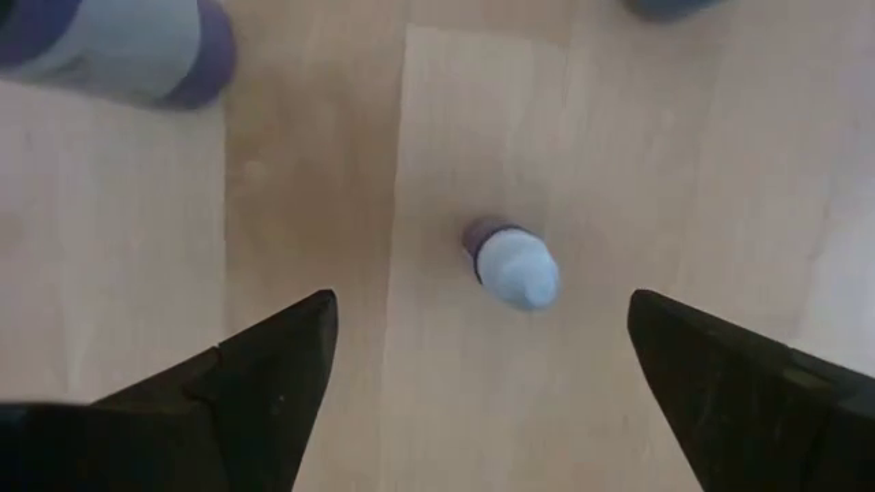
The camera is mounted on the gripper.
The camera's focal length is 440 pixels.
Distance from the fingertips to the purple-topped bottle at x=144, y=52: 9 centimeters.
